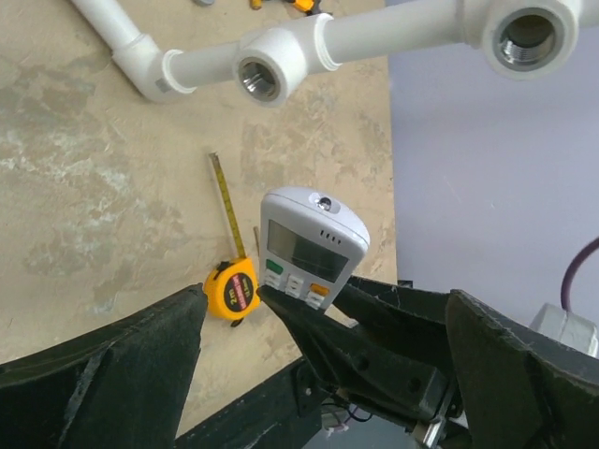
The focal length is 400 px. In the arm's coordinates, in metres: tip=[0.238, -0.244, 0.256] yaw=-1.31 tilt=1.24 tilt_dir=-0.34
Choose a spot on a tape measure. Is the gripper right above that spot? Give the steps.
Tape measure: at (229, 285)
Spot straight below the gripper: (33, 270)
Error right in the picture ≈ 0.159 m
Error up in the picture ≈ -0.021 m
Picture right, in the arm's axes = (cos(yaw), sin(yaw)) = (cos(-1.31), sin(-1.31)) = (0.258, -0.966)
Picture up, in the arm's axes = (-sin(yaw), cos(yaw)) = (0.966, 0.258)
Move = error right × picture right + error up × picture up = 0.159 × (0.258, -0.966) + (-0.021) × (0.966, 0.258) = (0.021, -0.159) m
New position = tip + move = (0.238, -0.244) + (0.021, -0.159) = (0.259, -0.403) m
Distance to move = √(0.021² + (-0.159)²) = 0.160 m
Lined up (within 0.02 m)? 0.160 ≥ 0.02, so no
